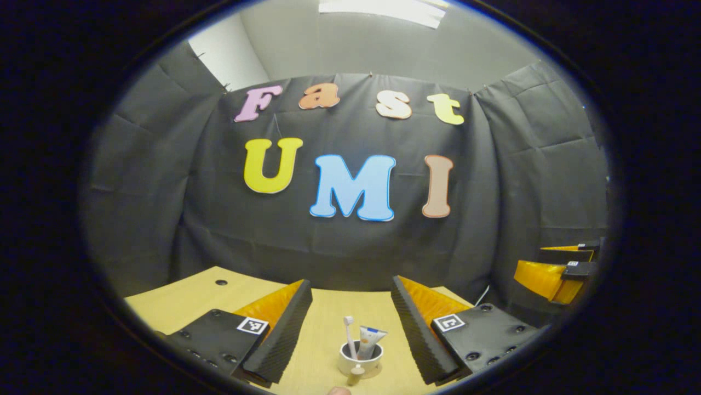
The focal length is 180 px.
So how far away from us is the spot at column 314, row 137 in this picture? In m, please. Roughly is fine.
0.80
Estimate the camera's range to the spot at column 437, row 199. In m, please. Roughly is fine.
0.76
Is distance camera to the spot at column 230, row 216 smaller than 1.3 m?
yes
Tell me the distance between the camera and the spot at column 317, row 330. In m, please. Roughly is fine.
0.38
In this picture, how far from the camera is the spot at column 427, row 232? In m, please. Roughly is fine.
0.74
need distance the spot at column 264, row 130 to the spot at column 314, row 137
In m, please. Roughly is fine.
0.31
Say the depth of the spot at column 380, row 223. In m, please. Roughly is fine.
0.75
